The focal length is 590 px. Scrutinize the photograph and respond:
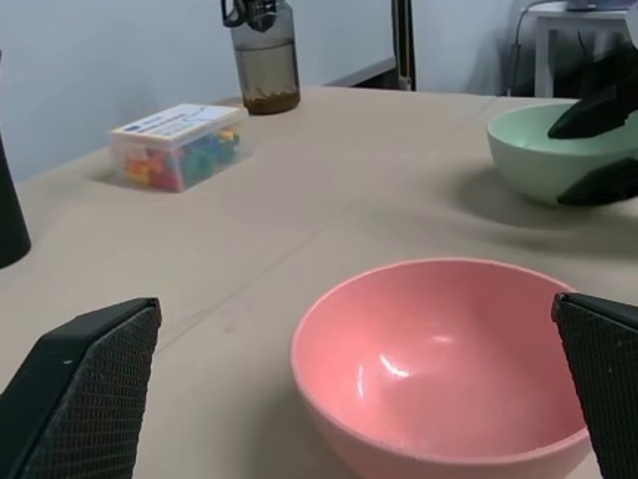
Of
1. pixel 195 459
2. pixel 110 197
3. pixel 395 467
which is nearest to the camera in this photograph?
pixel 395 467

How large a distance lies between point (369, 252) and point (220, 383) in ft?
0.53

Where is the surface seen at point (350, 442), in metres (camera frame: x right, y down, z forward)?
(0.012, 0.074, 0.210)

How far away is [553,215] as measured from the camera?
1.429ft

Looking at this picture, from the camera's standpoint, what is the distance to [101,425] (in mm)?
73

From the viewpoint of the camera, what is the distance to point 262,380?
12.32 inches

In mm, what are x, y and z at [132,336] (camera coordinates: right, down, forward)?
(-29, 15, 89)

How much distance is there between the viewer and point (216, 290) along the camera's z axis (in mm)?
407

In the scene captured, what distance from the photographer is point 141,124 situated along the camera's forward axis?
2.074 feet

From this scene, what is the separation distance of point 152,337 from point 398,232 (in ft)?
1.19

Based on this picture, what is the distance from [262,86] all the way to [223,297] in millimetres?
463

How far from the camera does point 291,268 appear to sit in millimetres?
422

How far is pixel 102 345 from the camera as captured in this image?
2.98 inches

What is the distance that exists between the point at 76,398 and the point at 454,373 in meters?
0.24

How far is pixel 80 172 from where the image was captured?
0.68 m

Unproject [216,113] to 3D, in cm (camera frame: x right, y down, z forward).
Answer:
(-11.2, -13.8, 64.1)

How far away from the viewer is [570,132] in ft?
1.56

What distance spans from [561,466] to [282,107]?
67.1 cm

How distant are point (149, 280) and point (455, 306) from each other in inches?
9.37

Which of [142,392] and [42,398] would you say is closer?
[42,398]

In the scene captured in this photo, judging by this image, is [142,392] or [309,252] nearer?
[142,392]

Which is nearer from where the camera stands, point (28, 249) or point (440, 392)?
point (440, 392)

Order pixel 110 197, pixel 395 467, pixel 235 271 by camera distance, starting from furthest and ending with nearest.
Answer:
pixel 110 197 → pixel 235 271 → pixel 395 467
